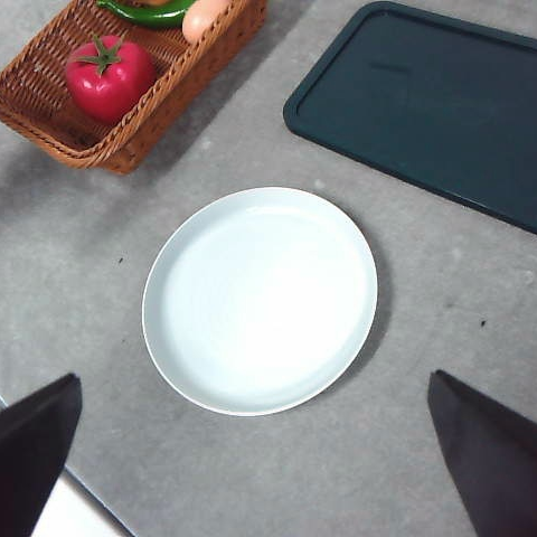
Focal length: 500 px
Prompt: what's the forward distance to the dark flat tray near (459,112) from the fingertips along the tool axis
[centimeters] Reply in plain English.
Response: In the pointing direction, the distance still to close between the jaws and the dark flat tray near (459,112) is 32.9 cm.

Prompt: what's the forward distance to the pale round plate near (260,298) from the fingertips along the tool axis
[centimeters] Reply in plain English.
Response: In the pointing direction, the distance still to close between the jaws and the pale round plate near (260,298) is 25.7 cm.

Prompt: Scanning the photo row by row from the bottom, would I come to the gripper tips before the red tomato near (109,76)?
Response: Yes.

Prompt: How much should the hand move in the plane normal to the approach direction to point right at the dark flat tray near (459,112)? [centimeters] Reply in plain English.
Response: The in-plane displacement from the gripper axis to the dark flat tray near (459,112) amounts to 16.7 cm right and 4.0 cm up.

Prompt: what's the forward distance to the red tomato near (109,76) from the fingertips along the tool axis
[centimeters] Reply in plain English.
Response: In the pointing direction, the distance still to close between the jaws and the red tomato near (109,76) is 38.8 cm.

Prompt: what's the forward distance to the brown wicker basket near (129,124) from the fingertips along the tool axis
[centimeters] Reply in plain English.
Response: In the pointing direction, the distance still to close between the jaws and the brown wicker basket near (129,124) is 34.7 cm.

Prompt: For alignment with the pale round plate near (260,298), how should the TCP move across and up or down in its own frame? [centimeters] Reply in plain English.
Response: The in-plane displacement from the gripper axis to the pale round plate near (260,298) amounts to 0.4 cm right and 9.4 cm down.

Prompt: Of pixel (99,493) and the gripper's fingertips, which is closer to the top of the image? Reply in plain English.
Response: The gripper's fingertips are closer to the top edge than pixel (99,493).

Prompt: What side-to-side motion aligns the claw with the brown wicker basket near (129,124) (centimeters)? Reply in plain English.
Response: Centering the tool tip on the brown wicker basket near (129,124) calls for a sideways translation of 10.9 cm left.

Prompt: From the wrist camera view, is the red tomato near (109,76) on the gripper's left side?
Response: Yes

